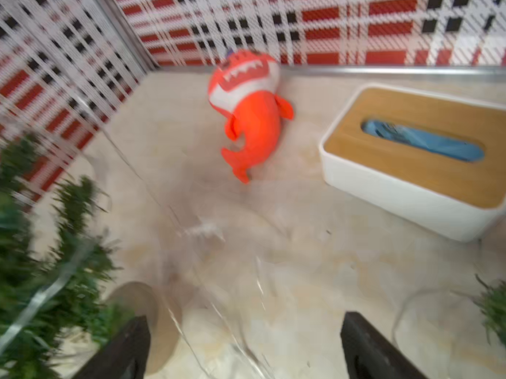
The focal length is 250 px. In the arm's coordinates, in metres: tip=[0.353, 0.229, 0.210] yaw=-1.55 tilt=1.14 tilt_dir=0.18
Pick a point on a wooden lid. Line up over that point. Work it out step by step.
Wooden lid: at (476, 183)
Spot straight below the gripper: (307, 374)
Gap right in the image ≈ 0.182 m
Gap up in the image ≈ 0.131 m
Image right, in the arm's axes = (cos(yaw), sin(yaw)) = (cos(-1.55), sin(-1.55)) = (0.021, -1.000)
Image up, in the arm's axes = (-sin(yaw), cos(yaw)) = (1.000, 0.021)
Move = gap right × image right + gap up × image up = 0.182 × (0.021, -1.000) + 0.131 × (1.000, 0.021) = (0.135, -0.179) m
New position = tip + move = (0.353, 0.229) + (0.135, -0.179) = (0.488, 0.050) m
Length of the move = √(0.135² + (-0.179)²) = 0.224 m
Lined up to begin with (within 0.02 m)? 0.224 ≥ 0.02, so no
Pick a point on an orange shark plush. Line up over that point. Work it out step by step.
Orange shark plush: at (243, 85)
Spot straight below the gripper: (307, 374)
Gap right in the image ≈ -0.034 m
Gap up in the image ≈ 0.342 m
Image right, in the arm's axes = (cos(yaw), sin(yaw)) = (cos(-1.55), sin(-1.55)) = (0.021, -1.000)
Image up, in the arm's axes = (-sin(yaw), cos(yaw)) = (1.000, 0.021)
Move = gap right × image right + gap up × image up = -0.034 × (0.021, -1.000) + 0.342 × (1.000, 0.021) = (0.341, 0.041) m
New position = tip + move = (0.353, 0.229) + (0.341, 0.041) = (0.694, 0.270) m
Length of the move = √(0.341² + 0.041²) = 0.343 m
Lined up to begin with (within 0.02 m)? 0.343 ≥ 0.02, so no
